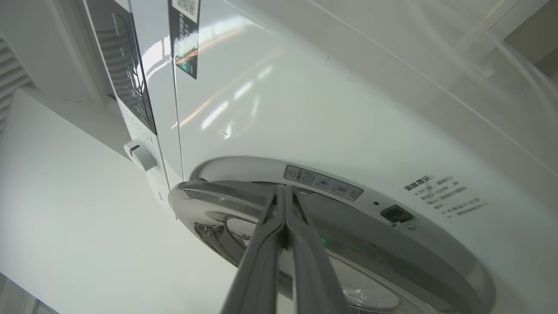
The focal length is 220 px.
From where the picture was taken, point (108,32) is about 188 mm away.
